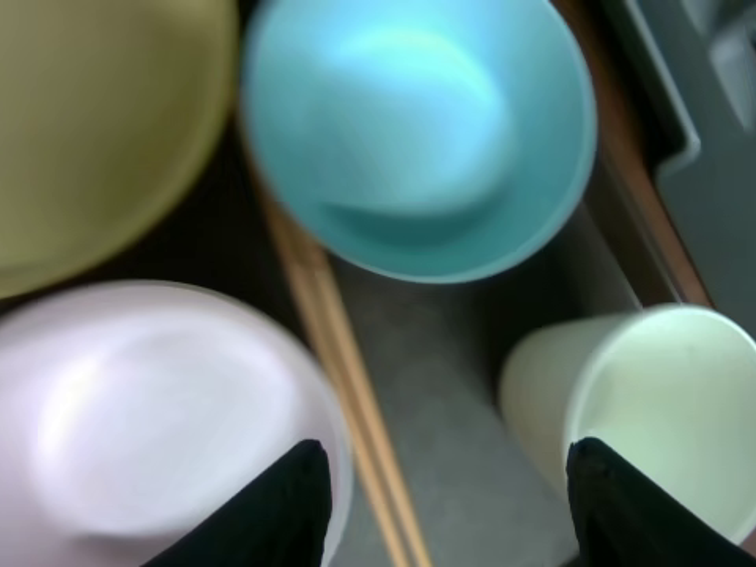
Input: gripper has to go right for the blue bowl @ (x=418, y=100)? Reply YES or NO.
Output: NO
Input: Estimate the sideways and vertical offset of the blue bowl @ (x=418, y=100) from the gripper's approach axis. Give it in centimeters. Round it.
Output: 1 centimeter left / 5 centimeters up.
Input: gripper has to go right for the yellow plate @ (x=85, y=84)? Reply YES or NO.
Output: NO
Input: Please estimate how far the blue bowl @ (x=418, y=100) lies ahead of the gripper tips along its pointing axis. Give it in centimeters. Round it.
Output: 16 centimeters.
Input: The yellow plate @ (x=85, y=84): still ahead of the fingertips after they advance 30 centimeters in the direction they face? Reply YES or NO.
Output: NO
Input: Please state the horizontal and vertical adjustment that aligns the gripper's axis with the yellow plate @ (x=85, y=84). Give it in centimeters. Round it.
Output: 13 centimeters left / 6 centimeters up.
